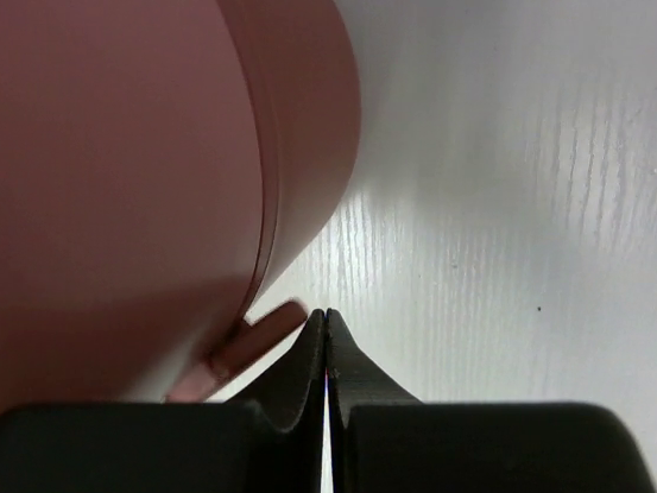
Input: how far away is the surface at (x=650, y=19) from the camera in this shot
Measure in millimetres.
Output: The surface at (x=650, y=19) sits about 139 mm away.
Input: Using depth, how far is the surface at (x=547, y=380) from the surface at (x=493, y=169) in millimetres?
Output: Looks like 96 mm.
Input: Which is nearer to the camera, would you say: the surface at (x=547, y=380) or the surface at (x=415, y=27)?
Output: It looks like the surface at (x=415, y=27) is nearer.
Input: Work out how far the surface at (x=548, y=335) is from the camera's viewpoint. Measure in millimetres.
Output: 189 mm from the camera.
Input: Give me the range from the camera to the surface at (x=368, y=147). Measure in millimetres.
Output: 183 mm, roughly.
